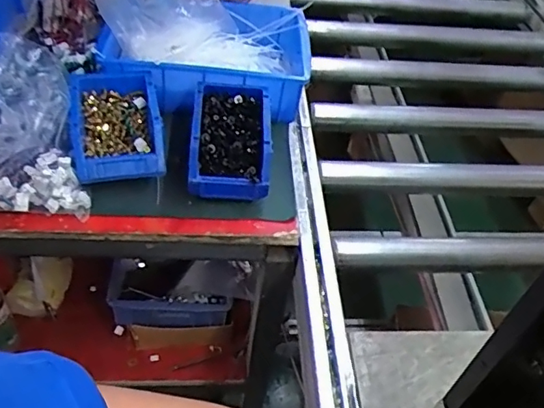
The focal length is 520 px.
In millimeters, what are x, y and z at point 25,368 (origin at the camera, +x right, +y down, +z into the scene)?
(-139, 93, 294)

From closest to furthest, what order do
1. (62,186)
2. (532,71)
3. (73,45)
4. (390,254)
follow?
(62,186)
(390,254)
(73,45)
(532,71)

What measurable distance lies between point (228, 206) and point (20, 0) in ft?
1.587

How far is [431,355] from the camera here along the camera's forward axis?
56.9 cm

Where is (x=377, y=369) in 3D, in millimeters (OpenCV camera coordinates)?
(113, 177, 554)

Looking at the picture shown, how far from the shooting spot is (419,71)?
3.489ft

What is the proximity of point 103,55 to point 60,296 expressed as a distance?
493 mm

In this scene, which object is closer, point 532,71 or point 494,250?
point 494,250

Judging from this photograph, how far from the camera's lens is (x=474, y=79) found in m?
1.083

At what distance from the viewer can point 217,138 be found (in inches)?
26.43

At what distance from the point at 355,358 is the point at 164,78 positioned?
0.440 m

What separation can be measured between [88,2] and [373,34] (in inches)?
23.58

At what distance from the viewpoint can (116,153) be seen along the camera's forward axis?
65.5 centimetres

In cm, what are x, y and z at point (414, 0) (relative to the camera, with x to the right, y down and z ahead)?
(36.9, -52.5, 134.3)

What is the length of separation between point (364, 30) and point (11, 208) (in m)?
0.813

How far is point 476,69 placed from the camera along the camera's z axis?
106.7cm

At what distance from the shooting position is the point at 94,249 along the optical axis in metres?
0.632

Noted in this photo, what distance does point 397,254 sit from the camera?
700 mm

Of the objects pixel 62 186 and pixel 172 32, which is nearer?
pixel 62 186

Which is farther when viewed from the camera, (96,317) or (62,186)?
(96,317)

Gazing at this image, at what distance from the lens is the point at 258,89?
74.5cm

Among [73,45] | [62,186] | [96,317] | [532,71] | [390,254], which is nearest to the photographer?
[62,186]

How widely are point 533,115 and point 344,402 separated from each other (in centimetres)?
68.7
